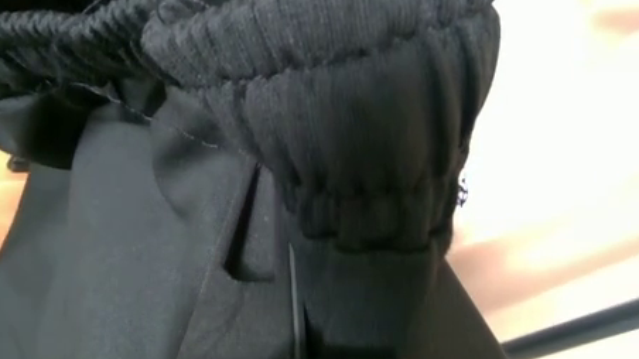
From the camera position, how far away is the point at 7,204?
1.041 meters

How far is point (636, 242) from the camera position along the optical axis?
1.677 feet

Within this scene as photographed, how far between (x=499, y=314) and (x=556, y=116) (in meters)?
0.259

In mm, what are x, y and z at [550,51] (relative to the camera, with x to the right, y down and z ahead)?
(279, -156, 568)

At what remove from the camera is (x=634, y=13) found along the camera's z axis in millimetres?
517

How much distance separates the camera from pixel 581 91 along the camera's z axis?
558 millimetres

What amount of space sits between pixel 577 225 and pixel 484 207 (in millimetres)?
123

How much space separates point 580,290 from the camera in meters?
0.538

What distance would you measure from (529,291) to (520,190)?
0.135m

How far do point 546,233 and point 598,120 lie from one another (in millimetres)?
151

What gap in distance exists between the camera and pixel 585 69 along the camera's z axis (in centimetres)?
55.2

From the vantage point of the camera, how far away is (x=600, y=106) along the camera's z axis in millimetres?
552

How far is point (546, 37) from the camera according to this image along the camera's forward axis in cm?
57.3

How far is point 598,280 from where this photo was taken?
52.6 cm

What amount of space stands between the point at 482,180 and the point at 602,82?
0.182m

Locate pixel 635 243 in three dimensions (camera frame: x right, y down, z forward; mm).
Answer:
(334, 68, 512)

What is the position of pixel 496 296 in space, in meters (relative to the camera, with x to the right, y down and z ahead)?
(0.230, 0.153, 0.622)
